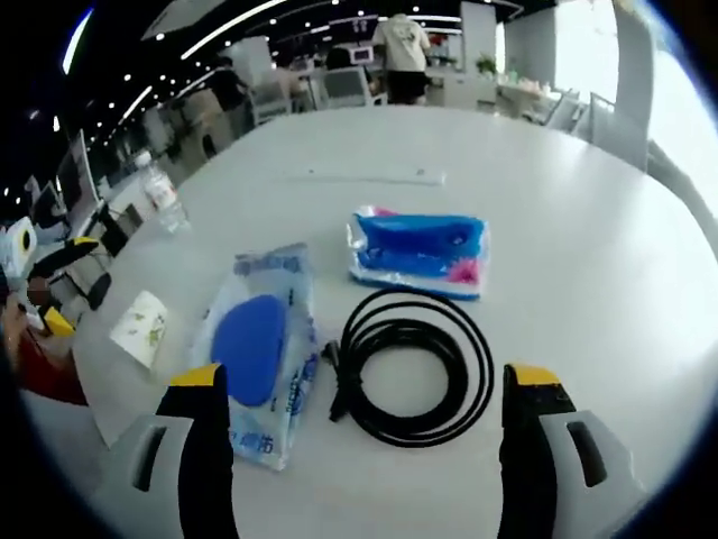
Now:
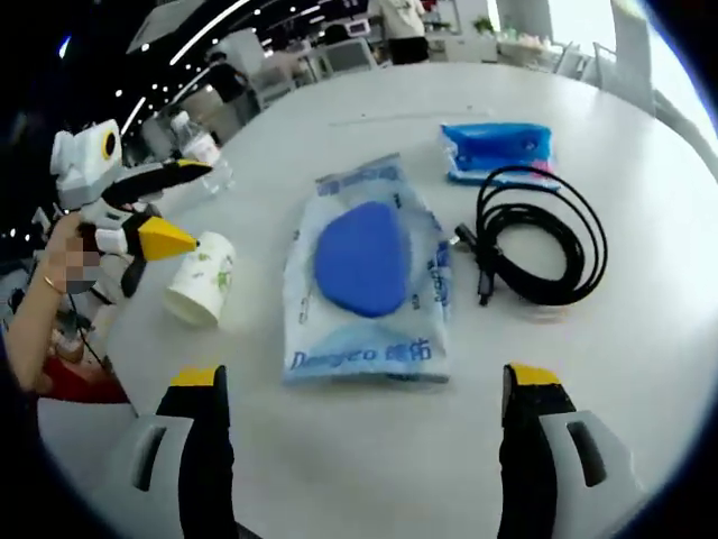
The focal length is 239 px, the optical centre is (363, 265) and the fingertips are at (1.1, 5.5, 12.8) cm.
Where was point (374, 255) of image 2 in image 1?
[253, 352]
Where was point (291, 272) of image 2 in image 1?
[195, 350]
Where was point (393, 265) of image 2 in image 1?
[266, 365]
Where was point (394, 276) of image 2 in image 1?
[264, 375]
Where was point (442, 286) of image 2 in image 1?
[297, 398]
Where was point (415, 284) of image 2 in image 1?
[279, 388]
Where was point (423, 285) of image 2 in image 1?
[282, 392]
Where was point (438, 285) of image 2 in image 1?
[292, 397]
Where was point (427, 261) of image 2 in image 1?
[295, 369]
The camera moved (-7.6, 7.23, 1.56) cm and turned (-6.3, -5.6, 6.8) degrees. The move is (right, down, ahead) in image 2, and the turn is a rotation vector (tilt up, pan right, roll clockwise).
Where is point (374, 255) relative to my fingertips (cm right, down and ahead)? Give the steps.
In image 1: (253, 352)
Lens distortion: too large to triangulate
Depth by eye ≈ 18.1 cm
Right of the camera = (x - centre x) * depth / focal length = (374 - 363) * 18.1 / 239 = 0.8 cm
Down from the camera = (y - centre y) * depth / focal length = (255 - 265) * 18.1 / 239 = -0.8 cm
Offset = (right, down, depth) - fingertips = (0.8, -0.8, 18.1) - (1.1, 5.5, 12.8) = (-0.3, -6.3, 5.3) cm
Between the fingers? no
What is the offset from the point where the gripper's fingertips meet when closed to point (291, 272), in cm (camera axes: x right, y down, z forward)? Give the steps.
In image 1: (195, 350)
Lens distortion: too large to triangulate
Depth by eye ≈ 18.9 cm
Right of the camera ≈ -5.9 cm
Down from the camera ≈ 0.6 cm
Offset = (right, down, depth) - fingertips = (-5.9, 0.6, 18.9) - (1.1, 5.5, 12.8) = (-7.0, -4.9, 6.1) cm
Between the fingers? no
